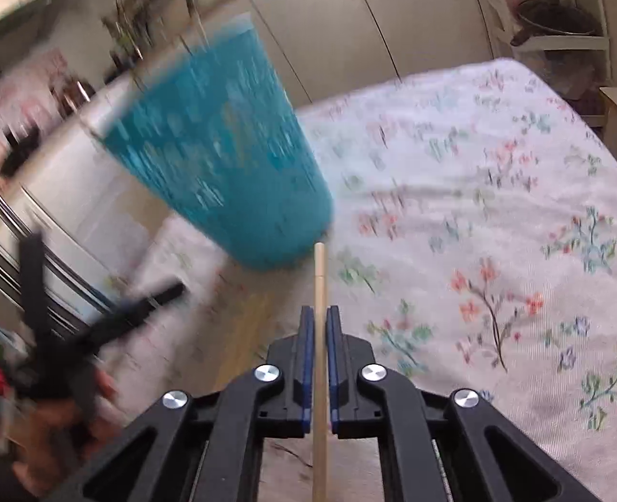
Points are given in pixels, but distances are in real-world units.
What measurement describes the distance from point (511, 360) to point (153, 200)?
1439 mm

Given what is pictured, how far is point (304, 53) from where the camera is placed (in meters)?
0.913

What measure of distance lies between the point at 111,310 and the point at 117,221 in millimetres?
1158

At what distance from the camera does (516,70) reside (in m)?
0.231

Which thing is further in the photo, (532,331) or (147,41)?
(147,41)

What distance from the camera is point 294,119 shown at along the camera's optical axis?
7.43 inches

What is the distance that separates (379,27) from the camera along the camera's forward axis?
2.491 feet

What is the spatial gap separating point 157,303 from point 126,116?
13.6 cm

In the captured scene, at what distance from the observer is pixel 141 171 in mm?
154

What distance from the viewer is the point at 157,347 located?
235 millimetres

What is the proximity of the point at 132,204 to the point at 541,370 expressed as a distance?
55.33 inches

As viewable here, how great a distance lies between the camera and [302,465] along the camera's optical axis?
12.2cm

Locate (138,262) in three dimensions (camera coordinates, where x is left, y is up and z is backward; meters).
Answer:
(0.583, -0.041, -0.891)

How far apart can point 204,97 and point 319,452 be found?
0.170 m

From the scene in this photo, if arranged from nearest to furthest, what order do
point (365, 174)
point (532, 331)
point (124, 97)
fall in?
point (532, 331)
point (365, 174)
point (124, 97)

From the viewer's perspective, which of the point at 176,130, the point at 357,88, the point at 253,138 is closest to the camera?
the point at 176,130

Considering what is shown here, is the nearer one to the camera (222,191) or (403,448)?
(403,448)

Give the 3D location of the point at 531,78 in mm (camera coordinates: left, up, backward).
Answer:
(-241, 187, -211)

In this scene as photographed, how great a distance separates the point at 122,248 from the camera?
2.937ft

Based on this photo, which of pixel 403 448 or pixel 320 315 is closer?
pixel 403 448

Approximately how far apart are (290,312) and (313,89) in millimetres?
1082

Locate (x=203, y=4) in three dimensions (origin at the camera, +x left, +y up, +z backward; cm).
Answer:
(61.5, 138.6, -115.3)

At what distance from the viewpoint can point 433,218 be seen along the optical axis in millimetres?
182
